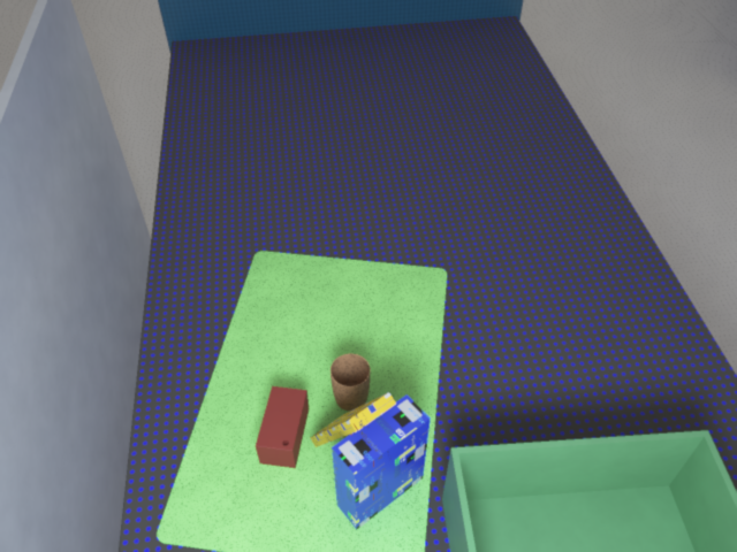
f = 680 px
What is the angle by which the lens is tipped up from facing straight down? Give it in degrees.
43°
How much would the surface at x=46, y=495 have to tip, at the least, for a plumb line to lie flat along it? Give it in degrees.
0°
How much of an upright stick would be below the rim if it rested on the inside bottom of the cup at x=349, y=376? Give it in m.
0.064 metres
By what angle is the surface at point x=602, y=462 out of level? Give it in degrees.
90°
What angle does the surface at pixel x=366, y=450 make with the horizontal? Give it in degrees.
0°
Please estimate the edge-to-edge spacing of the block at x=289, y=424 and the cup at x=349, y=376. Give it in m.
0.034 metres
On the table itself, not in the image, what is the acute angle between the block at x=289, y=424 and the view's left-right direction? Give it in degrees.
82°
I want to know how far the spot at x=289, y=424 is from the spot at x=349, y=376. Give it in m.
0.125 metres
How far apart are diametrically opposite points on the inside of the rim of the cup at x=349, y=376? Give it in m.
0.052 metres
